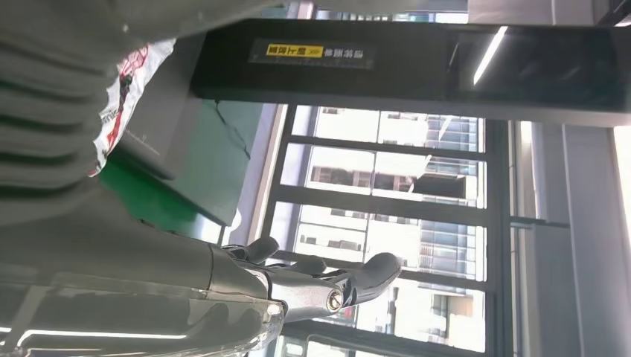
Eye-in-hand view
* **distance from camera to pixel x=264, y=180:** 3.2 m
* **pixel x=155, y=75 z distance from camera:** 0.4 m
* **distance from pixel x=553, y=228 to the column seen at x=388, y=67:** 2.7 m
* **the column seen at x=388, y=67 depth estimate:** 0.5 m
* **range to pixel x=606, y=208:** 2.3 m
* **pixel x=607, y=215 → pixel x=594, y=283 length:** 0.5 m
* **pixel x=550, y=247 depth value:** 2.4 m
* **pixel x=553, y=228 z distance from camera:** 2.4 m
